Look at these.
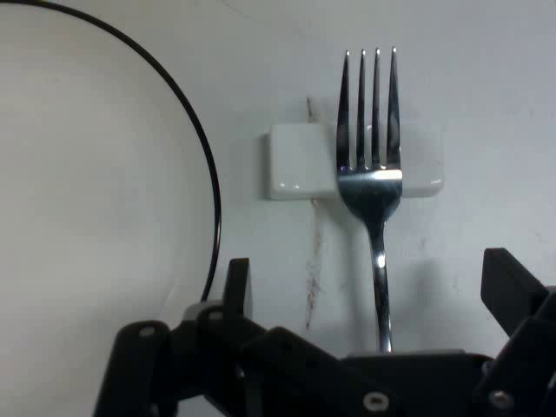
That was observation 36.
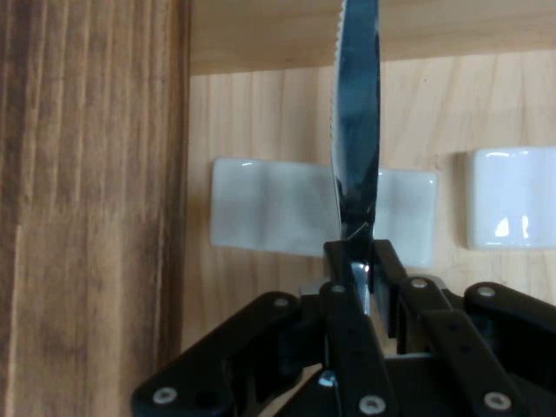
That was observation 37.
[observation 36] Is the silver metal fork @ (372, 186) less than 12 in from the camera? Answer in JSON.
{"value": true}
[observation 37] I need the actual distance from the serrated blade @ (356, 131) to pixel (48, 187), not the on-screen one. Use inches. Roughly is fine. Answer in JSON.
{"value_in": 4}
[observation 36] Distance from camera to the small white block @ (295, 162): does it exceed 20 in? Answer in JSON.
{"value": false}
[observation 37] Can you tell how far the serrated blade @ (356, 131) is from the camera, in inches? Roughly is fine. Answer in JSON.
{"value_in": 7}
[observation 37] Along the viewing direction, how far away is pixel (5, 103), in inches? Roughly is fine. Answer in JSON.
{"value_in": 7}
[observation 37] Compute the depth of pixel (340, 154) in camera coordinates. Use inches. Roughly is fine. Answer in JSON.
{"value_in": 7}
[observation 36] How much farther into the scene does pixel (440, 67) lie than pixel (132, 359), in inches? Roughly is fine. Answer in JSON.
{"value_in": 6}
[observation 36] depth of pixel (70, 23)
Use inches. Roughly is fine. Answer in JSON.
{"value_in": 9}
